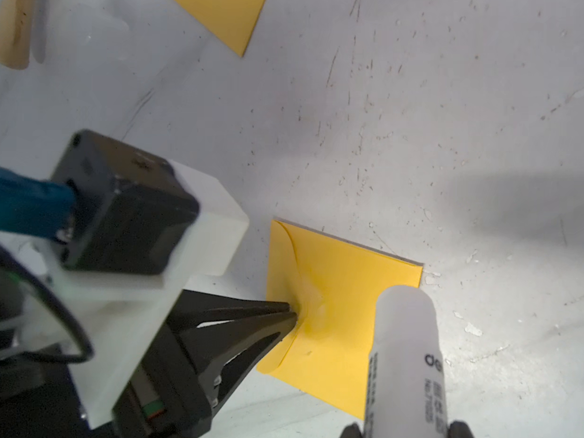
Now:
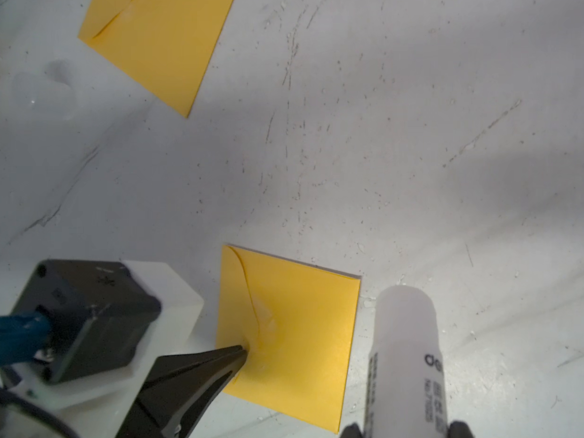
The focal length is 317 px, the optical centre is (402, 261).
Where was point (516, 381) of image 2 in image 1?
out of view
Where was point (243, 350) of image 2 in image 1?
[292, 312]
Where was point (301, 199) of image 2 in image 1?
[362, 154]
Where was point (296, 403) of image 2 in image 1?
[341, 380]
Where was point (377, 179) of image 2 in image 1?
[454, 133]
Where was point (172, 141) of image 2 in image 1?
[226, 84]
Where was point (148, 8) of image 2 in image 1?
out of view
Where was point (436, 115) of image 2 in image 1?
[540, 51]
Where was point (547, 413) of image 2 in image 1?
out of view
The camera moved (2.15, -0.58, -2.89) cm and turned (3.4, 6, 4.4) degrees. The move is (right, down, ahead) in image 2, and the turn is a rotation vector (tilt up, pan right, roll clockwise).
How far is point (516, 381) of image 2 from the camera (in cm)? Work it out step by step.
Same point in image 1: out of view, so can't triangulate
Depth by eye ≈ 20.0 cm
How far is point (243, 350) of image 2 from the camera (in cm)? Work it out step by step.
Same point in image 1: (292, 312)
Lens distortion: small, but non-square pixels can throw off triangulation
Depth by eye ≈ 23.8 cm
